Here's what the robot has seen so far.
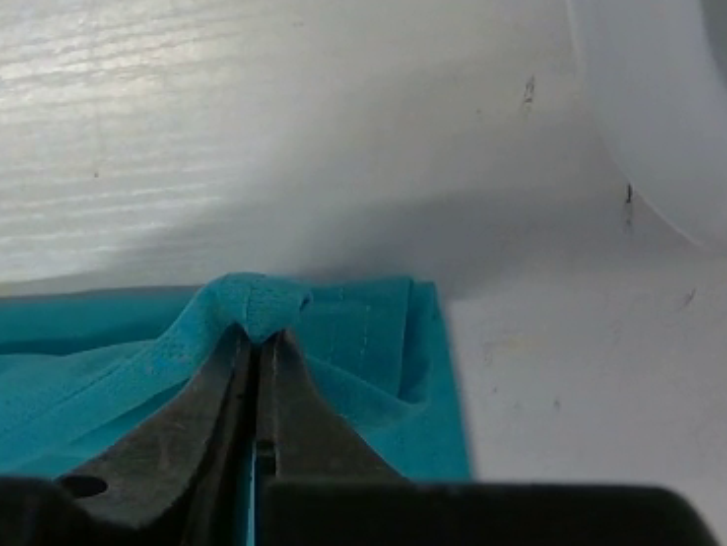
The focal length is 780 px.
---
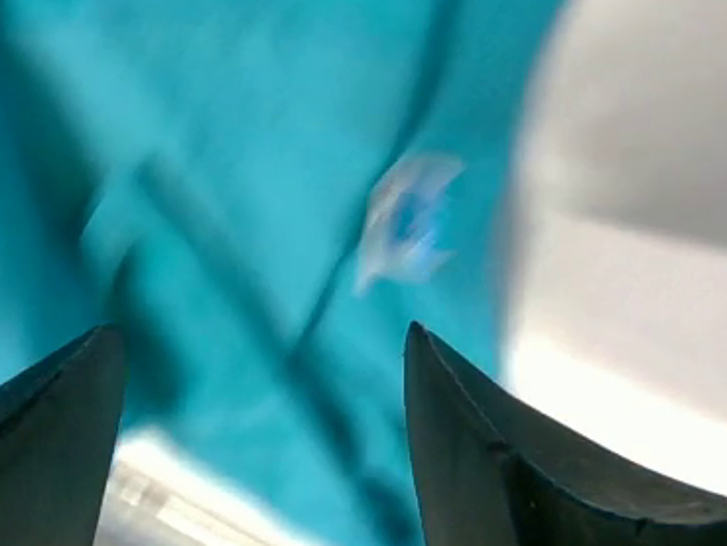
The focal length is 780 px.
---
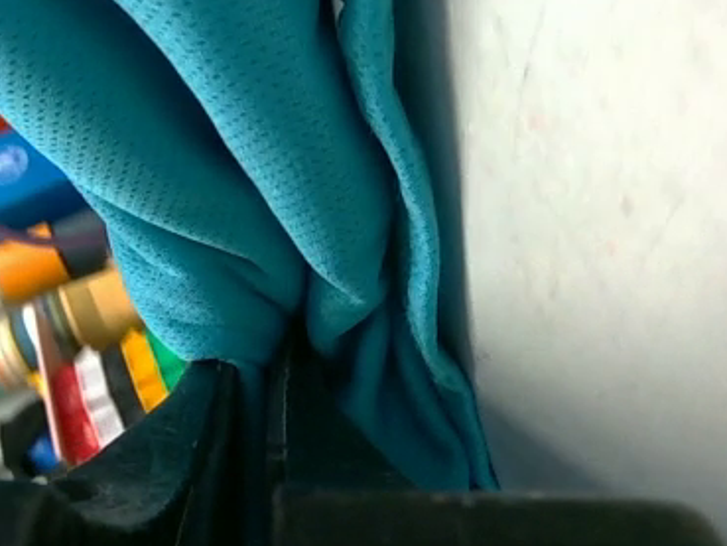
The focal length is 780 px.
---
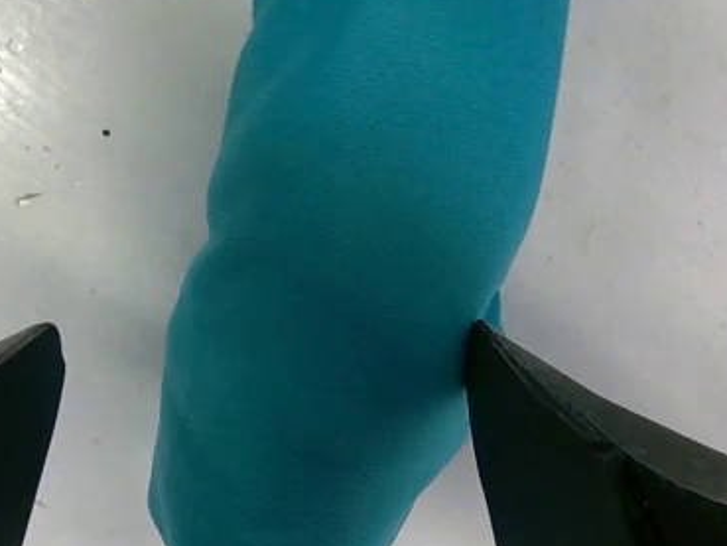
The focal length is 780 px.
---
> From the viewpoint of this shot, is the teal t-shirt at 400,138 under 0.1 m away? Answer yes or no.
no
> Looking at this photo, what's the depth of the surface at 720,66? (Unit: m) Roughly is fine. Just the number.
0.20
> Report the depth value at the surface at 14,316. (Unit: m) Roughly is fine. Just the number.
0.19
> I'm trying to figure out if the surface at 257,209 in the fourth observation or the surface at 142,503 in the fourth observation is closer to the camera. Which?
surface at 257,209 in the fourth observation
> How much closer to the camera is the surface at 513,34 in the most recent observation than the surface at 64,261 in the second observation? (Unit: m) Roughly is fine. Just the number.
0.09
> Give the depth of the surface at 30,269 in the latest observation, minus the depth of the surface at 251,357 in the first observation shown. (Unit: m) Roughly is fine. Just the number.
0.07
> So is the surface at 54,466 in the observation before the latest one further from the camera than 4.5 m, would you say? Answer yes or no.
no
